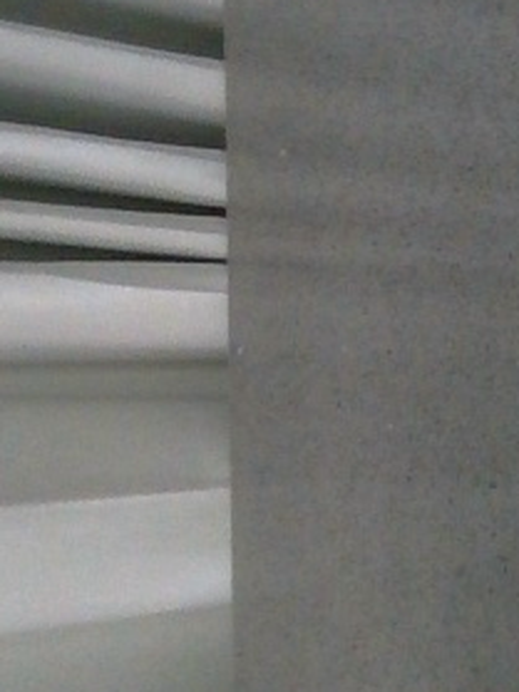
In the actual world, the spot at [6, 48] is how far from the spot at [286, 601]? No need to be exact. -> Roughly 41 centimeters.
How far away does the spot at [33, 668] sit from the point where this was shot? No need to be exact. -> Roughly 70 centimeters.
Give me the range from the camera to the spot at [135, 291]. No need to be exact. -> Roughly 70 centimeters.
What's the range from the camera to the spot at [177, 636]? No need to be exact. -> Roughly 74 centimeters.
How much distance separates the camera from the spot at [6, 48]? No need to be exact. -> Roughly 67 centimeters.
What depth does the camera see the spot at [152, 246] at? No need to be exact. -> Roughly 72 centimeters.
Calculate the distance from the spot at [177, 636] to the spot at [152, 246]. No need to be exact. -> Roughly 29 centimeters.
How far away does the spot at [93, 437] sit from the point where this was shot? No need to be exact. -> Roughly 70 centimeters.
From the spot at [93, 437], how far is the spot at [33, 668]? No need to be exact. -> Roughly 16 centimeters.
